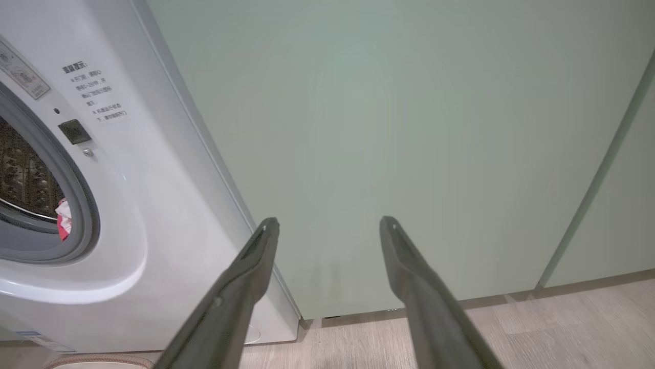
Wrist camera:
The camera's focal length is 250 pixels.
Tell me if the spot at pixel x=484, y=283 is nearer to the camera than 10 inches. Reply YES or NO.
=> NO
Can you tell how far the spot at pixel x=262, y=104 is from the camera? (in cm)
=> About 23.0 centimeters
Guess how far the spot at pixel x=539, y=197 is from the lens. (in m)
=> About 0.312 meters
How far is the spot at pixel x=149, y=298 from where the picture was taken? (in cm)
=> About 40.1 centimeters
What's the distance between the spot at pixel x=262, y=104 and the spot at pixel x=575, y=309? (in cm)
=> About 69.1 centimeters
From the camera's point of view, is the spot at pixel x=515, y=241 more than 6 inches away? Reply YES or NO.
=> YES
